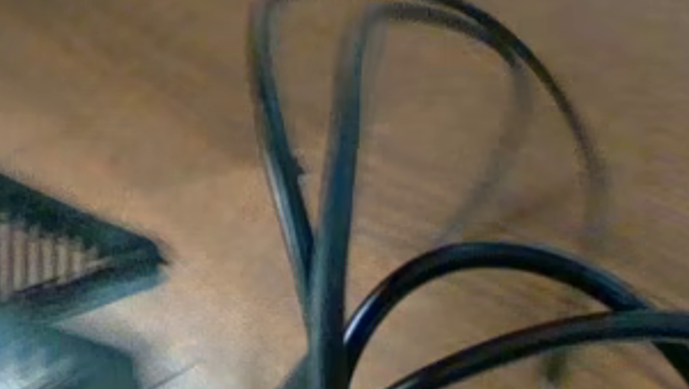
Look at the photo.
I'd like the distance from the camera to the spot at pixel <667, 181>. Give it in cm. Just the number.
29.5
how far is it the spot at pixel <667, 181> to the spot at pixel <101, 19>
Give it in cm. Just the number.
37.3
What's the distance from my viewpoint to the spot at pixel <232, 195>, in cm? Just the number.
38.4
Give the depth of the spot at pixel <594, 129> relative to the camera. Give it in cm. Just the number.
31.8
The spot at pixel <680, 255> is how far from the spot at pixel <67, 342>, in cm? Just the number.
22.5
